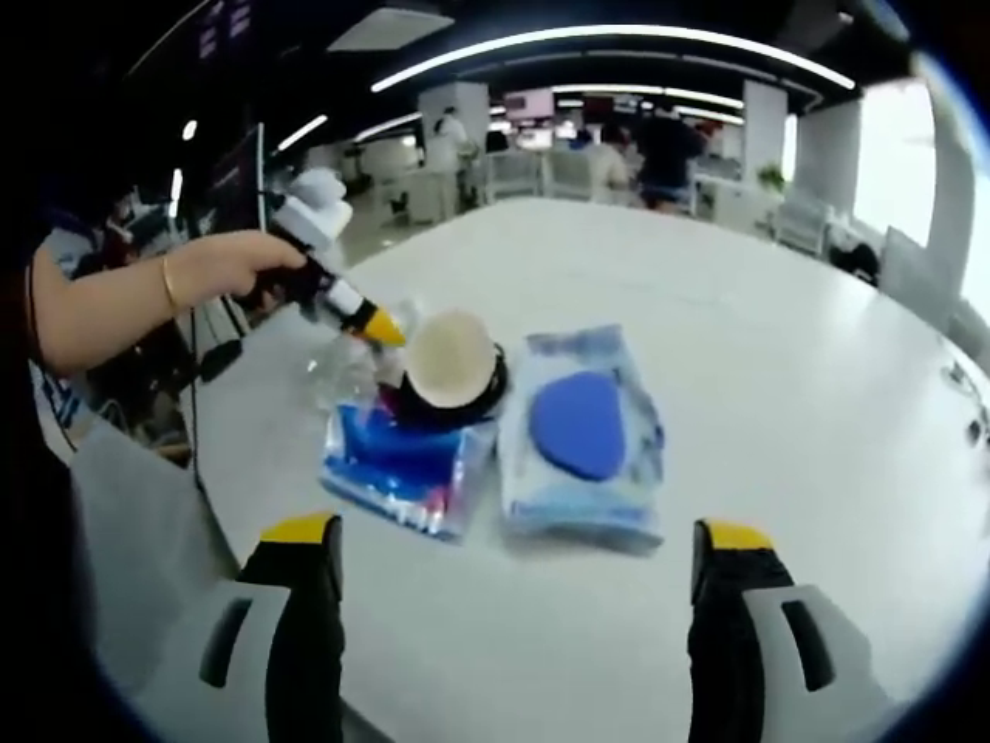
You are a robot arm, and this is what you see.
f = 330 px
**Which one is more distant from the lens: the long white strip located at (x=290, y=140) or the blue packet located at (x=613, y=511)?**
The long white strip.

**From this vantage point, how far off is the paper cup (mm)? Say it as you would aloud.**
Two hundred fifty-one millimetres.

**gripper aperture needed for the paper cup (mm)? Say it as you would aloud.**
Seventy-three millimetres.

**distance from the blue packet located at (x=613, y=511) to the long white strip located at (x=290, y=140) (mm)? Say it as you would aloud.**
Six thousand three hundred ninety millimetres.

